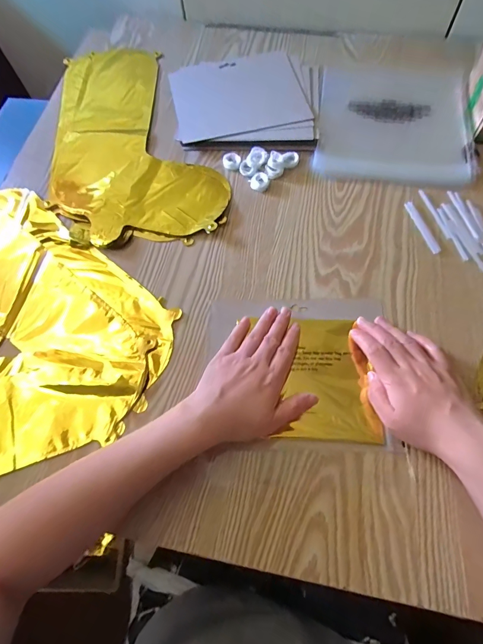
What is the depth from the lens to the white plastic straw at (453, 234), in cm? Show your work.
Edges: (438, 208), (466, 261)
True size parallel to the image plane ≈ 7.3 cm
Size in the image = √((466 - 438)² + (261 - 208)²) = 60 px
Focal length ≈ 350 px
Distance = focal length × true size / size in the image = 350 × 7.3 / 60 = 42.6 cm
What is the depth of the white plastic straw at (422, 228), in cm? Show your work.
Edges: (406, 201), (438, 254)
True size parallel to the image plane ≈ 7.5 cm
Size in the image = √((438 - 406)² + (254 - 201)²) = 62 px
Distance = focal length × true size / size in the image = 350 × 7.5 / 62 = 42.3 cm
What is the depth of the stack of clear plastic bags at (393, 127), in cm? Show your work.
Edges: (318, 127), (471, 127)
True size parallel to the image plane ≈ 22.1 cm
Size in the image = 471 - 318 = 153 px
Distance = focal length × true size / size in the image = 350 × 22.1 / 153 = 50.6 cm
